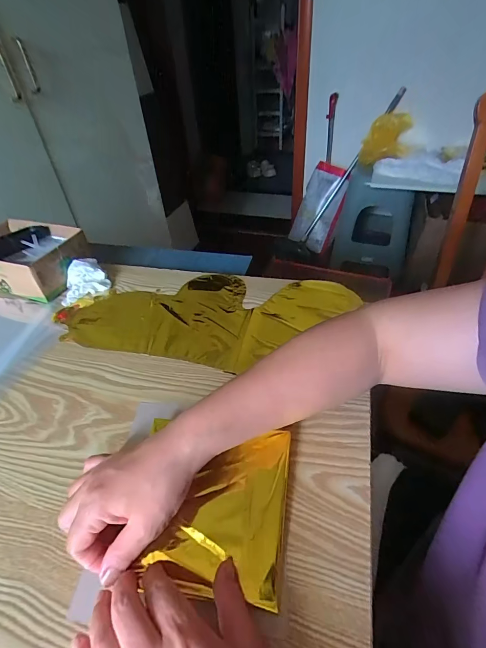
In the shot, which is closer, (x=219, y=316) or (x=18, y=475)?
(x=18, y=475)

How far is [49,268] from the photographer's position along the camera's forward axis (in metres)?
0.555

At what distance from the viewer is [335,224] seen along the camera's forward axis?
210.7 cm

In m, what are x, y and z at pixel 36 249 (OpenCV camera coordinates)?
(-0.360, -0.129, 0.594)

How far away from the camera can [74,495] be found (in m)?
0.277

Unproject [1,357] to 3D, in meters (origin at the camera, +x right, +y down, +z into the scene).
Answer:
(-0.335, 0.047, 0.474)

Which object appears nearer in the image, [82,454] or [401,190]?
[82,454]

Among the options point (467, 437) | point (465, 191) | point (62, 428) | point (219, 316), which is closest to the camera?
point (62, 428)

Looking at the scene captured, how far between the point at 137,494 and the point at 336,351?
0.195 metres

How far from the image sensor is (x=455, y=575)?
0.279 m

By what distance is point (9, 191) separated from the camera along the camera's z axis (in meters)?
1.023

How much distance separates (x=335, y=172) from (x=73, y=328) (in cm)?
213.7

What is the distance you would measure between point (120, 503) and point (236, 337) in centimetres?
25.5

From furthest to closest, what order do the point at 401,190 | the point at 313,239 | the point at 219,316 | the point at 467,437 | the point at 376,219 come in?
the point at 313,239 → the point at 376,219 → the point at 401,190 → the point at 467,437 → the point at 219,316

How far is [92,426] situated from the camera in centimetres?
38.1

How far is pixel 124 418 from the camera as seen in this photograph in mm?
386

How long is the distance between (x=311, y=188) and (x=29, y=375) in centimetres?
214.0

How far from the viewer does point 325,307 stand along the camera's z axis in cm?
49.9

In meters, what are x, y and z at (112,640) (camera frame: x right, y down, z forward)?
(-0.080, 0.194, 0.210)

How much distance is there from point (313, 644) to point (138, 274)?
540 millimetres

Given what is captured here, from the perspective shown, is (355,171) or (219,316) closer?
(219,316)

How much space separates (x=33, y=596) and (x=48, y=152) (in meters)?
1.037

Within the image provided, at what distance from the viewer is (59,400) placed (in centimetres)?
41.2
